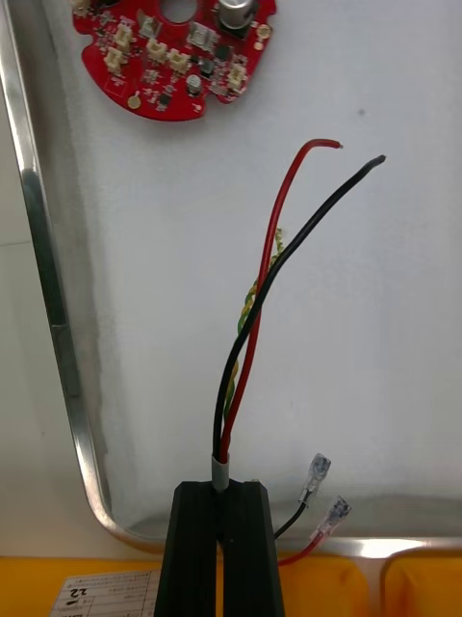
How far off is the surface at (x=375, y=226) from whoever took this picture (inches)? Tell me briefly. Depth: 7.5 in.
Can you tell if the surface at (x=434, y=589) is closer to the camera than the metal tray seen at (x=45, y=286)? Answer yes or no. No.
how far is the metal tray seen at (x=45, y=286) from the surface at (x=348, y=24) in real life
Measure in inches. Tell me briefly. approx 7.7 in
